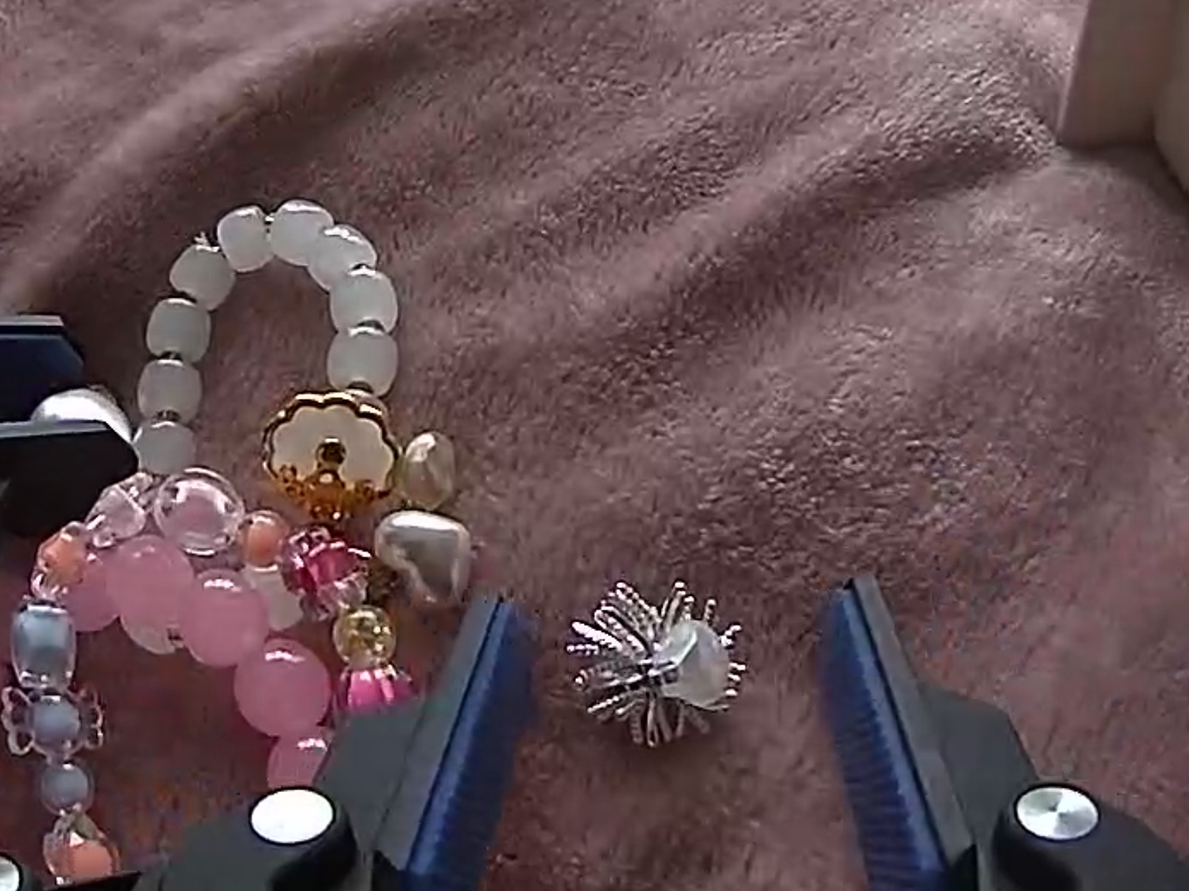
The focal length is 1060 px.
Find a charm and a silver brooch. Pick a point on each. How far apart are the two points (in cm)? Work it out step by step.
Charm: at (425, 547), depth ≈ 12.8 cm
Silver brooch: at (663, 662), depth ≈ 11.6 cm
Gap across the image ≈ 3.2 cm
Depth gap = 12.8 − 11.6 = 1.2 cm
Straight-line distance = √(gap across the image² + depth gap²) = √(3.2² + 1.2²) = 3.4 cm
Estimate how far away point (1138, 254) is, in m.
0.161
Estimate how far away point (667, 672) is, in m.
0.115
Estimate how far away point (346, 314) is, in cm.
15.3
